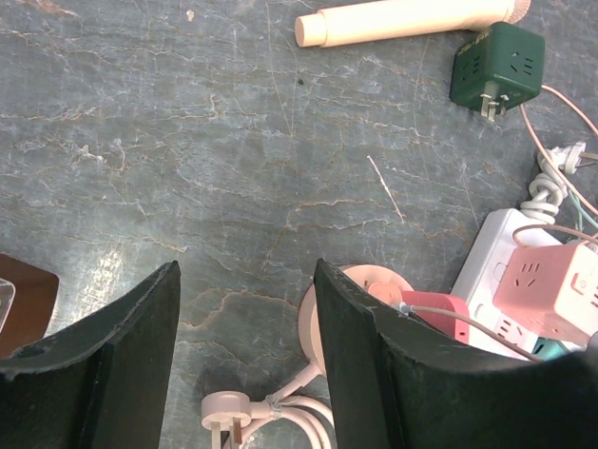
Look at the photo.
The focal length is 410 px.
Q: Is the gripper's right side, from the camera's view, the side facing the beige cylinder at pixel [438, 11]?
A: yes
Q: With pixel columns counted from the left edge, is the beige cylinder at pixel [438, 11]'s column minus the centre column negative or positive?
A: positive
